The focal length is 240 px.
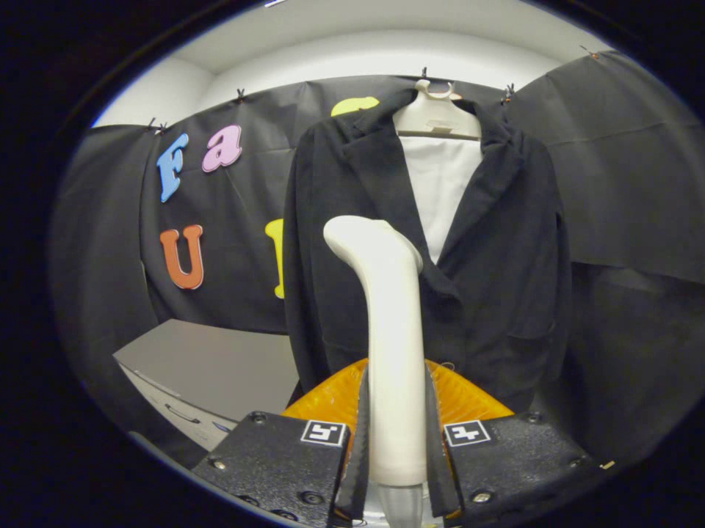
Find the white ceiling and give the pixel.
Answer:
[366,16]

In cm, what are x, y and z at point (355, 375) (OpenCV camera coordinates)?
(-0.1, 7.0, 11.7)

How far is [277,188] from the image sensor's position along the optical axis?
0.319 m

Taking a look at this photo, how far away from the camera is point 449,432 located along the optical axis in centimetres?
5.6

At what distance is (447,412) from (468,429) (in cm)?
2.0

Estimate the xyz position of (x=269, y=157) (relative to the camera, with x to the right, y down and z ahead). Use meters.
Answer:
(-0.138, -0.185, 0.313)

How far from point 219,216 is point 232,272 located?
108mm

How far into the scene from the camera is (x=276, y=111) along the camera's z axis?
31.1 cm

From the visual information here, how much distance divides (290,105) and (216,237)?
0.285 m

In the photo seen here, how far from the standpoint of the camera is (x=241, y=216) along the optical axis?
1.111 feet

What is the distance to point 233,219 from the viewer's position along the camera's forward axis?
34.2cm

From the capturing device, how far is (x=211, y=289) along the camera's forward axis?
1.233 ft

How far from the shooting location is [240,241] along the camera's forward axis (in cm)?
34.8

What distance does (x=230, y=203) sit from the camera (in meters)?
0.338
